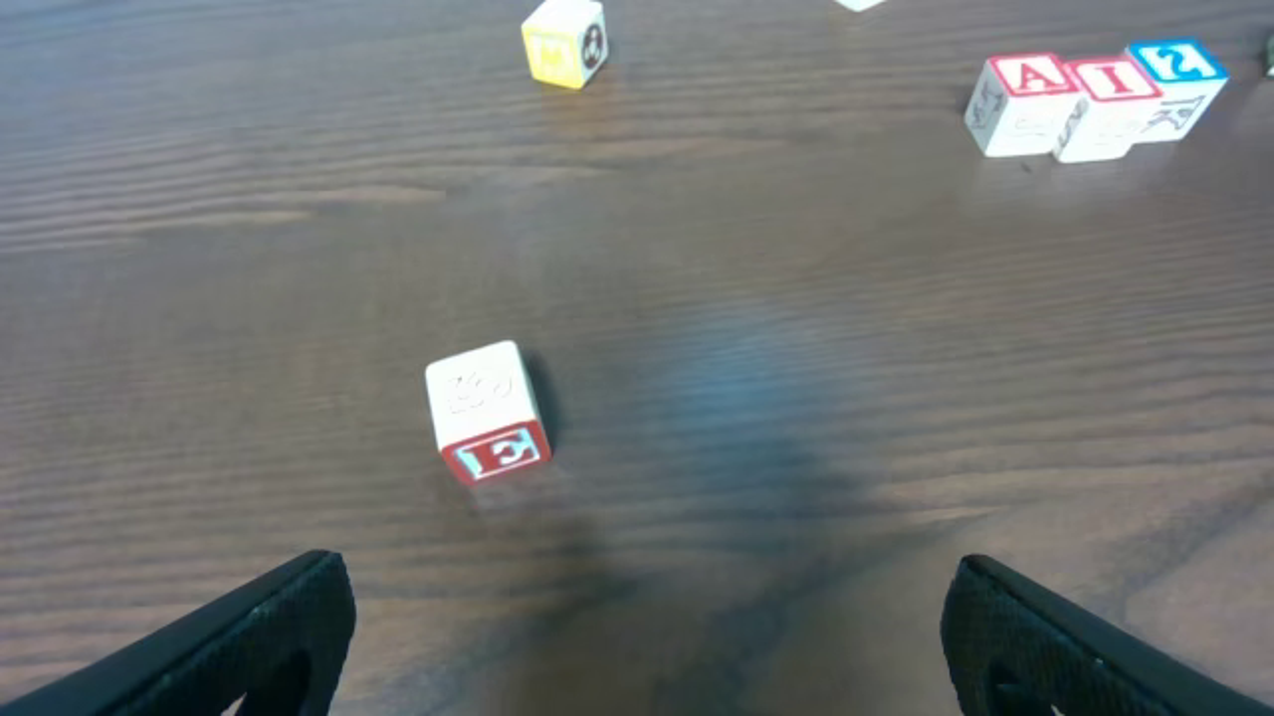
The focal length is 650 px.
**Which of the cube near (572, 42) and the block near (488, 426) is at the front, depth-wise?**
The block

